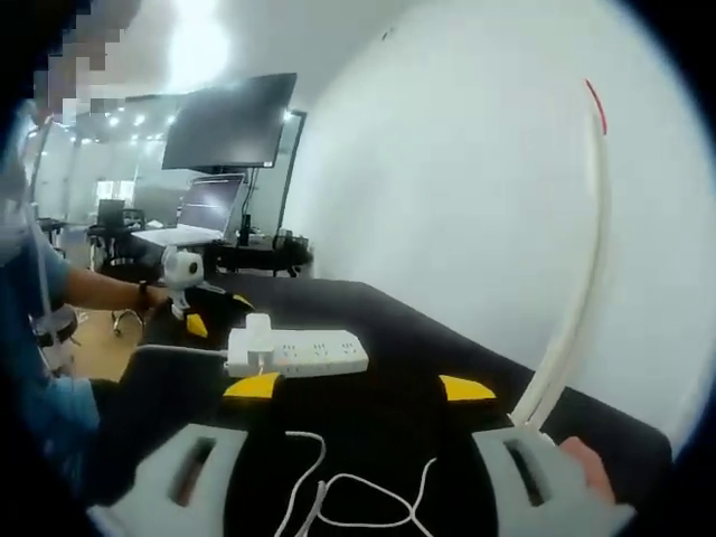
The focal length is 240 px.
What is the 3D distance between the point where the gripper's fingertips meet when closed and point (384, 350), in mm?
304

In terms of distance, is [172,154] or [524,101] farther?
[172,154]

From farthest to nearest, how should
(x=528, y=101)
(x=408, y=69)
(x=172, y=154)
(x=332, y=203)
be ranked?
(x=332, y=203)
(x=408, y=69)
(x=172, y=154)
(x=528, y=101)

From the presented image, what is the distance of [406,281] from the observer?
0.77 meters

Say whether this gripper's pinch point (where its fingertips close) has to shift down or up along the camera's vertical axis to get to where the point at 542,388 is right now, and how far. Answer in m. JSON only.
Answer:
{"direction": "down", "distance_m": 0.057}

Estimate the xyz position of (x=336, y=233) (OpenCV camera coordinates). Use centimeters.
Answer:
(-13.1, -20.4, 128.0)

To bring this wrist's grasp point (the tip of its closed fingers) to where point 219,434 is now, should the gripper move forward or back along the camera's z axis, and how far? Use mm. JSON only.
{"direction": "back", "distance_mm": 79}

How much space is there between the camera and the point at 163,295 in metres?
0.33

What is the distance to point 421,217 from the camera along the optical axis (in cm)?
72.2

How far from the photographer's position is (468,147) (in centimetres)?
55.6

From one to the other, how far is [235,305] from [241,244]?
1176 millimetres

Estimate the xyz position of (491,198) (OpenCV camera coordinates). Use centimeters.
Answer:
(32.4, -17.8, 49.9)

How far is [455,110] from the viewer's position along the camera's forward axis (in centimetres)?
58.2

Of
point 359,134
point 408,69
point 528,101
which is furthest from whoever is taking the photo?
point 359,134

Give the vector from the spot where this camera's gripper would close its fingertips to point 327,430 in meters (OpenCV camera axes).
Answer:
(-0.046, 0.112, 0.078)

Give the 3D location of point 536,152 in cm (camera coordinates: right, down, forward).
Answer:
(40.0, -26.7, 37.4)

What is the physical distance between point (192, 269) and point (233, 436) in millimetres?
420

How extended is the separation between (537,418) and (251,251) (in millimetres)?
1522

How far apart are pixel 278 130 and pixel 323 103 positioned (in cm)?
165.1

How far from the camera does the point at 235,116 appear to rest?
629 mm

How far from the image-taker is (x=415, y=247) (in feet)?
2.42

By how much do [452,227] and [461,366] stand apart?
37.9cm

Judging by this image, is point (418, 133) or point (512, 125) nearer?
point (512, 125)

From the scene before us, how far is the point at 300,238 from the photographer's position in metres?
1.55

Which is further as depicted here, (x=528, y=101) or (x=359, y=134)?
(x=359, y=134)

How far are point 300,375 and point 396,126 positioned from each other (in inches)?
37.91

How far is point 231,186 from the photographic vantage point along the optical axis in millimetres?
728
